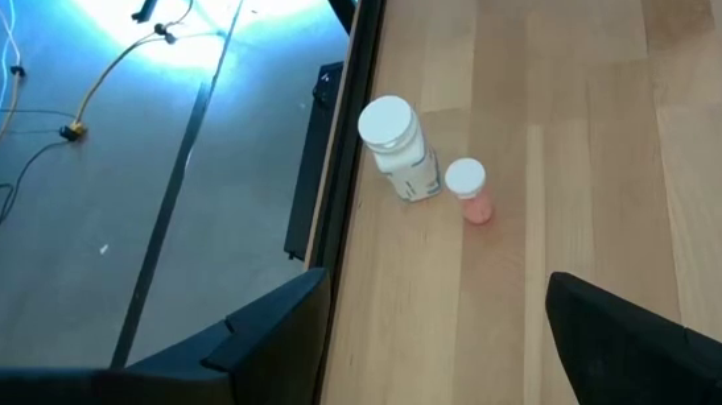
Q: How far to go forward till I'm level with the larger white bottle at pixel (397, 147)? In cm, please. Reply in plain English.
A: In the pointing direction, the distance still to close between the jaws and the larger white bottle at pixel (397, 147) is 19.3 cm.
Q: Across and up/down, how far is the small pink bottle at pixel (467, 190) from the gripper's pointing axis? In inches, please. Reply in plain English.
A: The in-plane displacement from the gripper axis to the small pink bottle at pixel (467, 190) amounts to 1.3 in to the right and 0.9 in down.
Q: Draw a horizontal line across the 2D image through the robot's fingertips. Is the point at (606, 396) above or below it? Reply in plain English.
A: The point at (606, 396) appears below the robot's fingertips in the 2D image.
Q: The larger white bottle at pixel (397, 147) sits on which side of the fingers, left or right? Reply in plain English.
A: To grasp the larger white bottle at pixel (397, 147), the jaws have to slide left.
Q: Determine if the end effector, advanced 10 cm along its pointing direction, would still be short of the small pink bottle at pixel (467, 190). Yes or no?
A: yes
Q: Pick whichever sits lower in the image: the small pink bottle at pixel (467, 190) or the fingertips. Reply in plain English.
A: In the image, the fingertips appear lower than the small pink bottle at pixel (467, 190).
